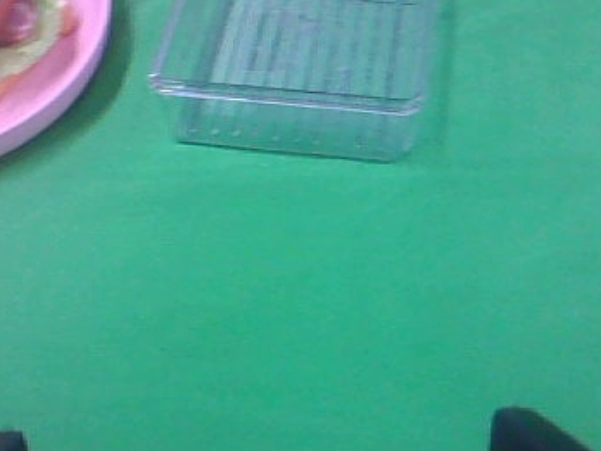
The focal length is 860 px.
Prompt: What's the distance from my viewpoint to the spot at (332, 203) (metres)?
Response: 0.427 metres.

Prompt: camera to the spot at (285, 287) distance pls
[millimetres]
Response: 398 millimetres.

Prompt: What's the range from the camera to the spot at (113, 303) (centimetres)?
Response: 39.3 centimetres.

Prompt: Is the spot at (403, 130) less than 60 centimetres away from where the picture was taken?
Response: Yes.

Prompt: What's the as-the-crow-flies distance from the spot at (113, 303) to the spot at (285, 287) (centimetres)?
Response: 8.0 centimetres.

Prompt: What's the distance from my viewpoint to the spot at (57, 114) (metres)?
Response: 0.444 metres.

